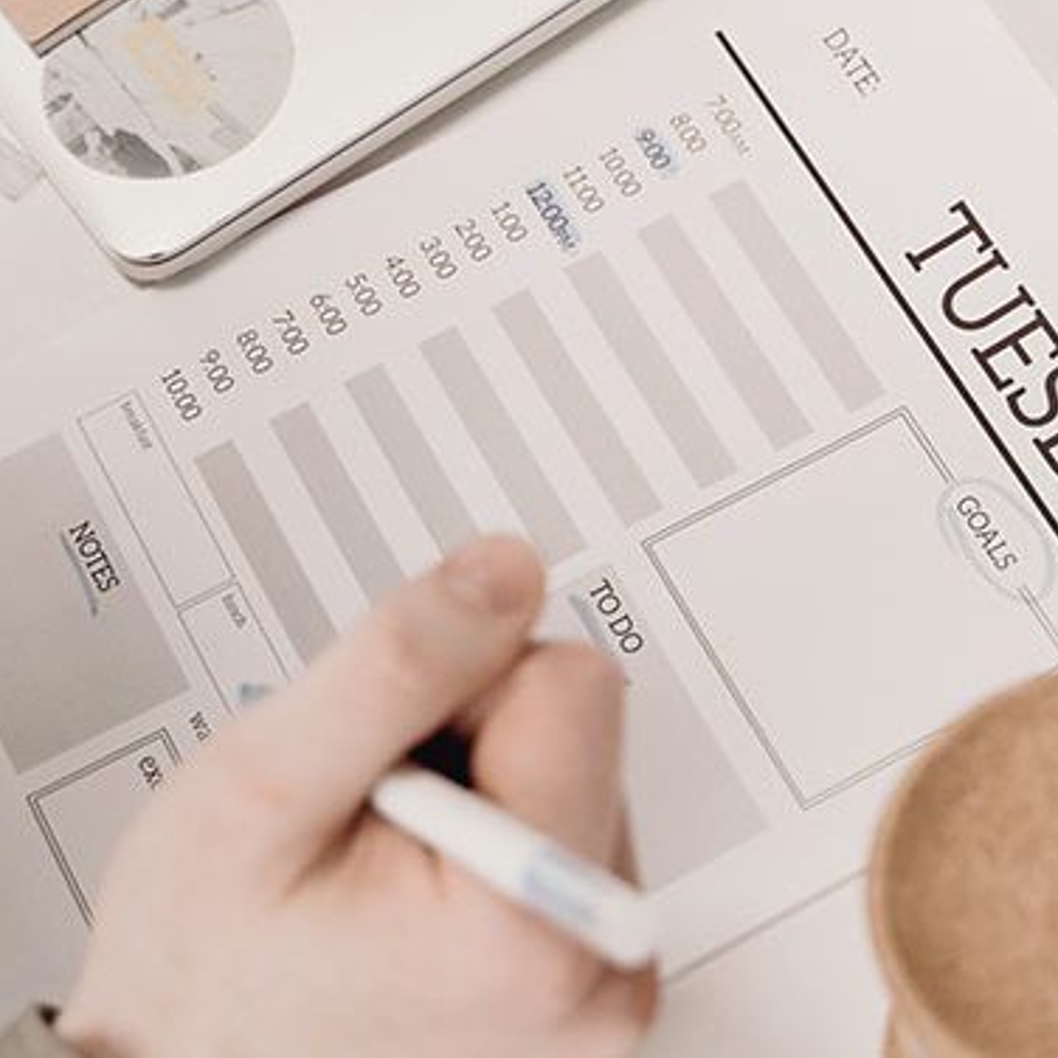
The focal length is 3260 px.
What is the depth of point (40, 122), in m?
0.70
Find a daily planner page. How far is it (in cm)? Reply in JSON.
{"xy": [634, 400], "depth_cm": 67.3}
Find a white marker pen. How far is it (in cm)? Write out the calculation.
Location: (521, 865)
Edge pixels: (381, 780), (657, 949)
Size in the image = √((657 − 381)² + (949 − 780)²) = 324 px
Physical size ≈ 5.2 cm
Distance from the camera = focal length × physical size ÷ size in the image = 3260 × 5.2 ÷ 324 = 52.3 cm
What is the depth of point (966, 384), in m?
0.67
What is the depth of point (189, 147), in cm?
69.8
